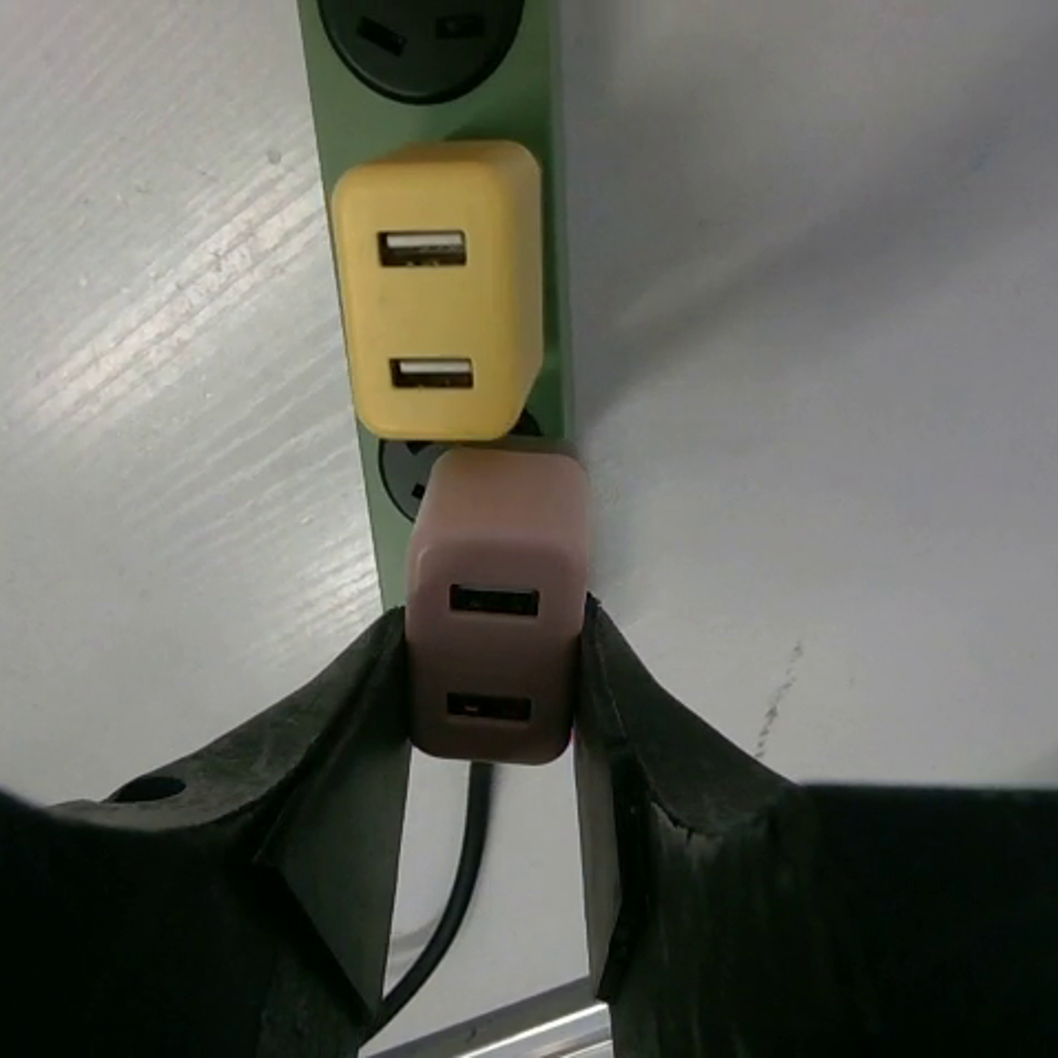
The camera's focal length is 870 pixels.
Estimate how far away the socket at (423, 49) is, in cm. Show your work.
Actual size ~ 3.2 cm
Edge pixels: (335, 49), (510, 49)
Size in pixels = 510 - 335 = 175 px
Distance = focal length * actual size / size in pixels = 870 * 3.2 / 175 = 15.9 cm
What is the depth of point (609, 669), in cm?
11.1
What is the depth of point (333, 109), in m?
0.16
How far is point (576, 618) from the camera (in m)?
0.13
